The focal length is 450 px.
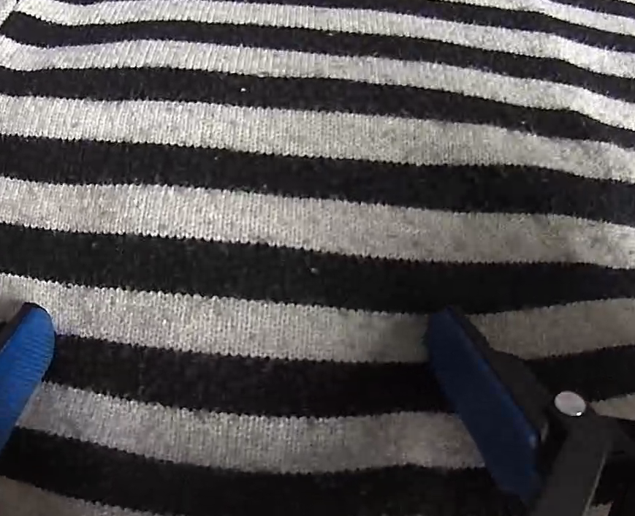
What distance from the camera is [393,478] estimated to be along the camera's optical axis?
0.316 feet

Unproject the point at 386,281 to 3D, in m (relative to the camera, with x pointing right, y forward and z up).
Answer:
(0.018, 0.113, -0.006)

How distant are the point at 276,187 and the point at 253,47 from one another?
54mm

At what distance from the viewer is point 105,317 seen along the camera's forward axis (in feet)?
0.333

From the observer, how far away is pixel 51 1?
133mm

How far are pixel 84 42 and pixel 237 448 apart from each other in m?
0.140

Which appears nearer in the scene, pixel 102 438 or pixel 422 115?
pixel 102 438

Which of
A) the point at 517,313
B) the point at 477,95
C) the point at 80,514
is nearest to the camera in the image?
the point at 80,514

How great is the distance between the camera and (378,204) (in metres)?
0.119

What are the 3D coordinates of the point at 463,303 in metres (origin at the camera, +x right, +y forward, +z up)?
(0.038, 0.113, -0.013)

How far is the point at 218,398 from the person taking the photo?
0.325ft

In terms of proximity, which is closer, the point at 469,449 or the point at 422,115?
the point at 469,449

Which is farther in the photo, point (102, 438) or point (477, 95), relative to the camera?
point (477, 95)

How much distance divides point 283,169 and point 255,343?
0.152 ft

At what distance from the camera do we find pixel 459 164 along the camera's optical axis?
12.4 cm

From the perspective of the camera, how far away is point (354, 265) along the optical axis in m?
0.113

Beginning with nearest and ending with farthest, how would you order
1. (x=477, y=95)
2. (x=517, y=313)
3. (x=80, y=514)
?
(x=80, y=514)
(x=517, y=313)
(x=477, y=95)

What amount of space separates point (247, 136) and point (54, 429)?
0.094 meters

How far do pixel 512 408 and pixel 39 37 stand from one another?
18.4 cm

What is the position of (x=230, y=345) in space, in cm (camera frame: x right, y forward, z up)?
(-2.0, 10.3, -2.1)

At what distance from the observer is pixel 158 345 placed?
101 millimetres

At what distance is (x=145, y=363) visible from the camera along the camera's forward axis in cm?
10.0

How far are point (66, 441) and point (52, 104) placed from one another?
102mm
